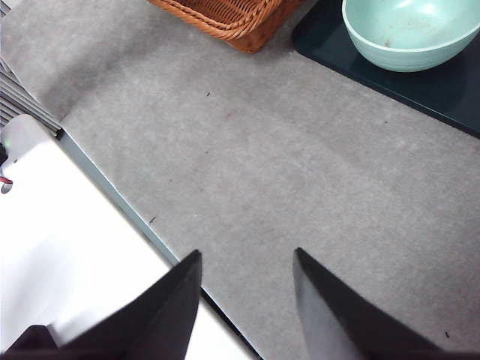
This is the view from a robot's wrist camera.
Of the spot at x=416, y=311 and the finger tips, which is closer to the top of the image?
The finger tips are closer to the top edge than the spot at x=416, y=311.
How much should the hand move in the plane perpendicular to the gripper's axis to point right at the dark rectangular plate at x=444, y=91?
Correction is 17.8 cm to the right and 3.5 cm up.
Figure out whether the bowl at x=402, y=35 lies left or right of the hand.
Right.
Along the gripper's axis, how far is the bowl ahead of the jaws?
26.5 cm from the fingertips.
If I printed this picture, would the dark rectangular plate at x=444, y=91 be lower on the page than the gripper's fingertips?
No.
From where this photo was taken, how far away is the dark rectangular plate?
Approximately 30.5 cm.
